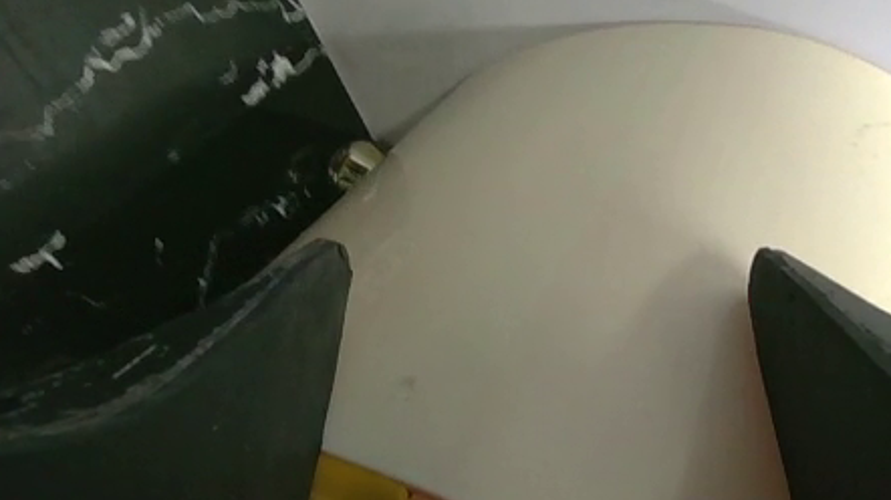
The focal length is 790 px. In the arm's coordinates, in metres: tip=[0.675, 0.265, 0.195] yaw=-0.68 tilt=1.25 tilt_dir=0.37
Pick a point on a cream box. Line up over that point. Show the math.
Cream box: pixel (676, 259)
Spot straight below the gripper: (537, 268)
Error right in the picture ≈ 0.017 m
Error up in the picture ≈ 0.001 m
Picture right, in the arm's axes = (cos(yaw), sin(yaw)) = (cos(-0.68), sin(-0.68)) = (0.778, -0.629)
Picture up, in the arm's axes = (-sin(yaw), cos(yaw)) = (0.629, 0.778)
Move = error right × picture right + error up × picture up = 0.017 × (0.778, -0.629) + 0.001 × (0.629, 0.778) = (0.014, -0.010) m
New position = tip + move = (0.675, 0.265) + (0.014, -0.010) = (0.689, 0.255) m
Length of the move = √(0.014² + (-0.010)²) = 0.017 m
Lined up before the move (within 0.02 m)? 0.017 < 0.02, so yes
